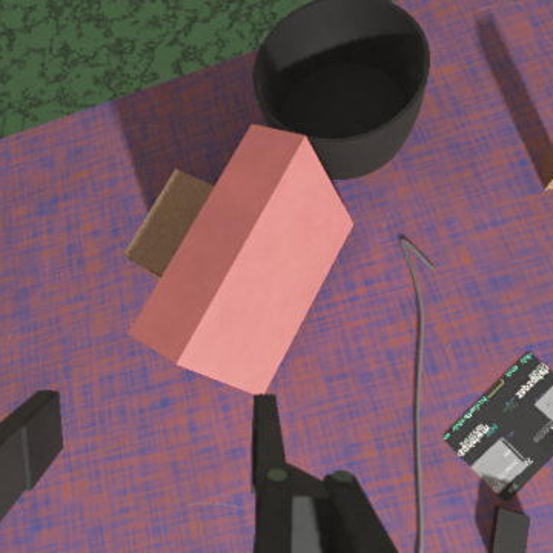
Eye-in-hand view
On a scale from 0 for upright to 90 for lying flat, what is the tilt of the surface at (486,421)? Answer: 90°
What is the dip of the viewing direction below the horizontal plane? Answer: 71°
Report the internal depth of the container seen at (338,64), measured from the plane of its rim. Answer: 66 mm
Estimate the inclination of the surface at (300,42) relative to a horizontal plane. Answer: 87°
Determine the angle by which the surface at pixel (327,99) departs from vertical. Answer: 90°
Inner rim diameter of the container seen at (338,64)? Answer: 122 mm
